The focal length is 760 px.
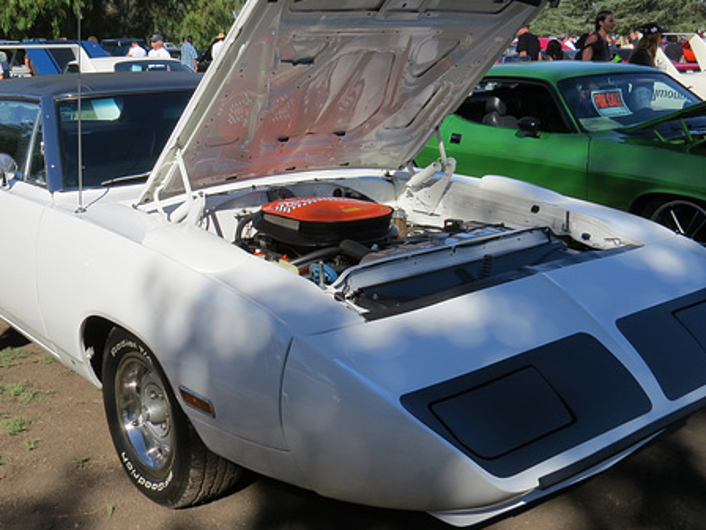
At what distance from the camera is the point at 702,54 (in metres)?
12.5

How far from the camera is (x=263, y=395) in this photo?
2.15 metres

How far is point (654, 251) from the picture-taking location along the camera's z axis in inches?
117

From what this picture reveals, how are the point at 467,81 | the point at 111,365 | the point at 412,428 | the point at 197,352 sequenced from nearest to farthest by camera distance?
1. the point at 412,428
2. the point at 197,352
3. the point at 111,365
4. the point at 467,81

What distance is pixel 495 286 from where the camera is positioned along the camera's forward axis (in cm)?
255

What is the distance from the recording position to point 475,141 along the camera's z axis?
6.10 metres

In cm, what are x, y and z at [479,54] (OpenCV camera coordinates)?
(59, -97, 352)

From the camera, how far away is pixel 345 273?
8.43 ft

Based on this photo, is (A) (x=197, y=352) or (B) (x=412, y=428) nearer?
(B) (x=412, y=428)

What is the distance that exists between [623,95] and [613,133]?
0.61 meters

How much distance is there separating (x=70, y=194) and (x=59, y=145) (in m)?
0.26

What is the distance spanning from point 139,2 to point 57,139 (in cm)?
2763

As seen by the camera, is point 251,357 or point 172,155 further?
point 172,155

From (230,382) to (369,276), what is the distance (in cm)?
66

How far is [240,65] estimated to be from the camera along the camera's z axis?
9.00ft

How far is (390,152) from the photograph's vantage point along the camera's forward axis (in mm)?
4084

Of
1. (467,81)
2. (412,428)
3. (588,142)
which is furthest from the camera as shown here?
(588,142)

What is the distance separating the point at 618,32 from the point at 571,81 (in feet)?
140

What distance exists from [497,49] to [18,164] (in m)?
2.31

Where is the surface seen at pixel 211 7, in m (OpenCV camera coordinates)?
(-5.35, -9.78, 28.27)

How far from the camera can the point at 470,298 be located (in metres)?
2.44

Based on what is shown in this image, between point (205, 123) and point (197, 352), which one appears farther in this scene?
point (205, 123)

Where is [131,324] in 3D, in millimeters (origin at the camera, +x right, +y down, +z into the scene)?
(-760, 203, 2594)
